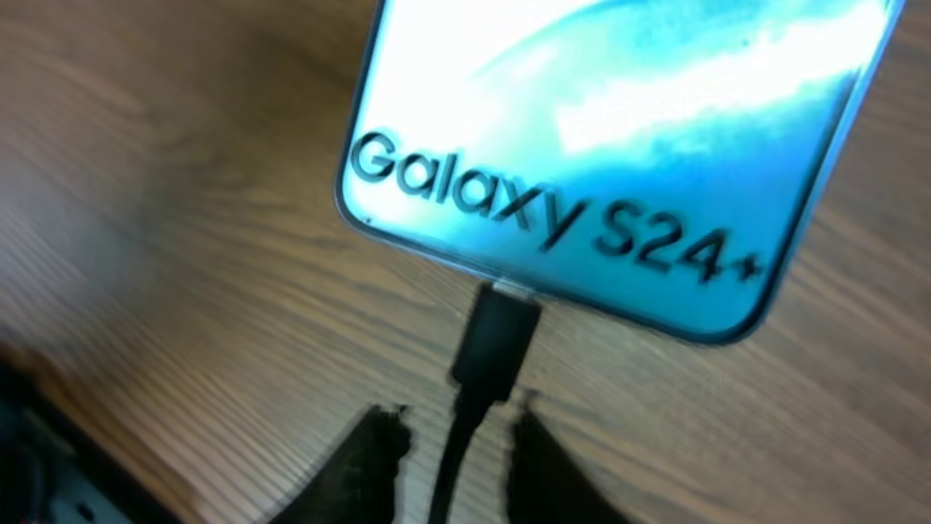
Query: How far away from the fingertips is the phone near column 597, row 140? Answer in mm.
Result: roughly 61 mm
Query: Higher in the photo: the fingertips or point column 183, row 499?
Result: the fingertips
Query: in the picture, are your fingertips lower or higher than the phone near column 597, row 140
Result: lower
